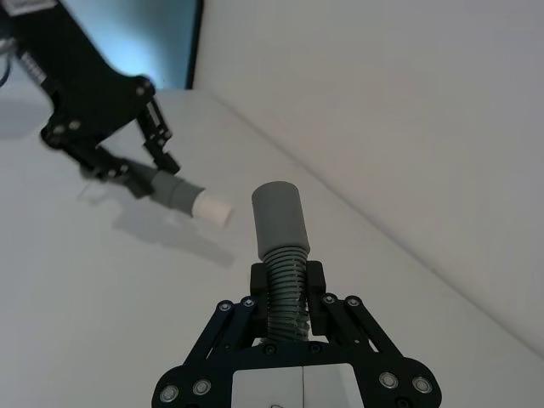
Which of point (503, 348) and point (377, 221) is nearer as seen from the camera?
point (503, 348)

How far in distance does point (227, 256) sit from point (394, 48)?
1.172ft

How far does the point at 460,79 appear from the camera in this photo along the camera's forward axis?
412mm

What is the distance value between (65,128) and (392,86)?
16.47 inches

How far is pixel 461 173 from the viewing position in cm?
44.9

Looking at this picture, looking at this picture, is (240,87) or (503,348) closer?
(503,348)

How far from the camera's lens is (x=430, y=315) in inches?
16.75

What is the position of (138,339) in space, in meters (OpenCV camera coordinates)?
(-0.119, 0.120, 0.293)

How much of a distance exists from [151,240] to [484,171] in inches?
16.71

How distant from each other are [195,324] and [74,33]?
0.252 meters

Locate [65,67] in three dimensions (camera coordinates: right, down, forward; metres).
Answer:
(-0.132, -0.086, 0.209)

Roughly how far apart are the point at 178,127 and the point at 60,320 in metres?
0.446

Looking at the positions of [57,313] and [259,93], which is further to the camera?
[259,93]

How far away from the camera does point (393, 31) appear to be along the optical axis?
447mm

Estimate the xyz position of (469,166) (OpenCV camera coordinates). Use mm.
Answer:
(259, -50, 439)

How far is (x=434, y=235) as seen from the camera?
504 mm

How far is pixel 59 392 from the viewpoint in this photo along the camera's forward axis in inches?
9.41

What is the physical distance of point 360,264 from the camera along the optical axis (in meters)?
0.474

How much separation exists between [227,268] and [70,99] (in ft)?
0.759

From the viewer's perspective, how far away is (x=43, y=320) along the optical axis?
0.280 meters

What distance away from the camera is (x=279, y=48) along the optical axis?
0.598m

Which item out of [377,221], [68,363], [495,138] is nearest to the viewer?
[68,363]

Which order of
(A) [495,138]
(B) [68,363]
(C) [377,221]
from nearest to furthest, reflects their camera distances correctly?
(B) [68,363]
(A) [495,138]
(C) [377,221]
